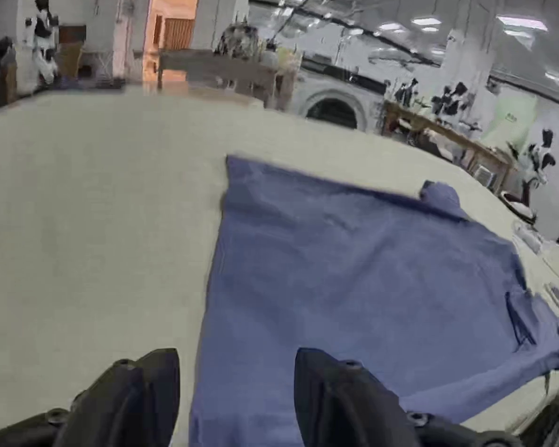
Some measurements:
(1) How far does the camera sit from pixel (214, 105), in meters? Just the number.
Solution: 0.867
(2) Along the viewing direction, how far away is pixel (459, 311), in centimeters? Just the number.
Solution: 30.8
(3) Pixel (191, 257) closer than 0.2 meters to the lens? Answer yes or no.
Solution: no
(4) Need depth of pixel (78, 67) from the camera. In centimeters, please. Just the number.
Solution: 315.2
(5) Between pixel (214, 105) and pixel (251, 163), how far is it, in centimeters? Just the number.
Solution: 54.0
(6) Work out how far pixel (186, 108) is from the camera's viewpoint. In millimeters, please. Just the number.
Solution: 757
